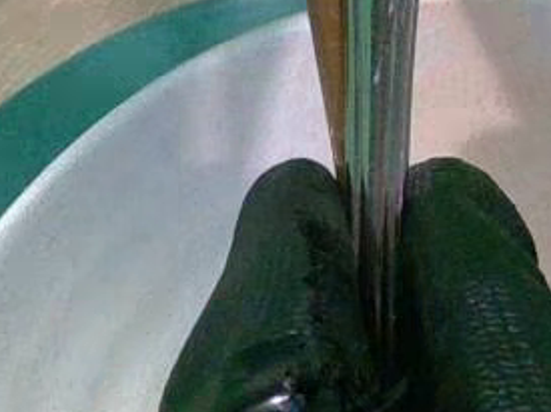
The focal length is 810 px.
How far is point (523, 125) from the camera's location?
0.130 m

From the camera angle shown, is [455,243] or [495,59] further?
[495,59]

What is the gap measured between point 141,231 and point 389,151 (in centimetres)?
7.4

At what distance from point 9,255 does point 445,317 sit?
8.5 centimetres

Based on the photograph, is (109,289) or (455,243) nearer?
(455,243)

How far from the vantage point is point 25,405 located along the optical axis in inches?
5.33

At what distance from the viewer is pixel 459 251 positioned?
7.3 centimetres

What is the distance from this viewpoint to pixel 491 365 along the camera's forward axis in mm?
63

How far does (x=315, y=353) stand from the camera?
0.063 m

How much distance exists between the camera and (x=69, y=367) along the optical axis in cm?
14.1

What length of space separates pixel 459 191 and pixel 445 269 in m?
0.012

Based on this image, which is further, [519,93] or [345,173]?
[519,93]

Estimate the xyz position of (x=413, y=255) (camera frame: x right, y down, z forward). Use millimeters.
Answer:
(13, 5, 77)

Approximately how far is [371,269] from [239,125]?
70 mm

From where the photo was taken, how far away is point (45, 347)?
138 millimetres

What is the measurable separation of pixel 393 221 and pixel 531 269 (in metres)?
0.016

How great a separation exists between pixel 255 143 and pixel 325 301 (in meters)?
0.084

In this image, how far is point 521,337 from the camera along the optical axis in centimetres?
6.5

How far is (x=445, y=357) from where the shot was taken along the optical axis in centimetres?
6.6

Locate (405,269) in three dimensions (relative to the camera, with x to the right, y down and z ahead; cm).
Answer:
(1.2, 0.6, 7.7)

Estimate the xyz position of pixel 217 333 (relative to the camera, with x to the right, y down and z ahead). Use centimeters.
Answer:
(-0.5, 1.0, 6.8)
